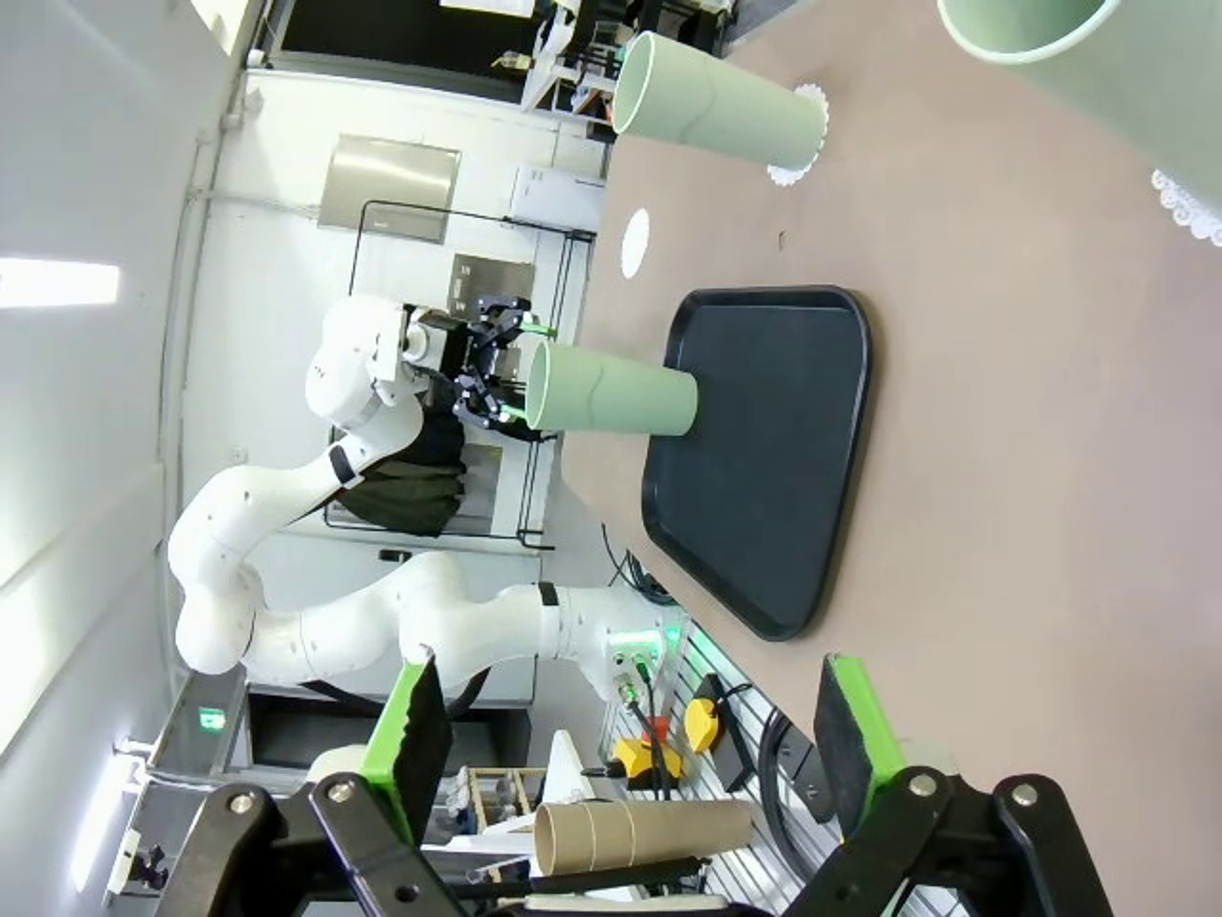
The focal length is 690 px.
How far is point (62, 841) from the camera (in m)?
2.240
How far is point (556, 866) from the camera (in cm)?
66.0
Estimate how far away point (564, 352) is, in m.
0.627
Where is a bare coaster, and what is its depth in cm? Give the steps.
Location: (636, 237)
Edges: (626, 278), (643, 209)
Apparent size = sqrt((643 - 626)**2 + (278 - 209)**2) = 71 px
True size ~ 9.9 cm
Distance = focal length * true size / apparent size = 690 * 9.9 / 71 = 96.2 cm
